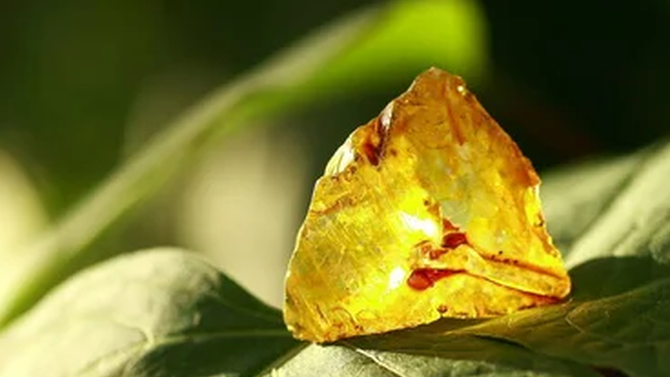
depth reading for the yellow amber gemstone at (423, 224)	160 millimetres
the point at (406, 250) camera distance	160 millimetres
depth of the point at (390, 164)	158 millimetres
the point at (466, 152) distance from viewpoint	160 millimetres
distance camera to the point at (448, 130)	160 millimetres
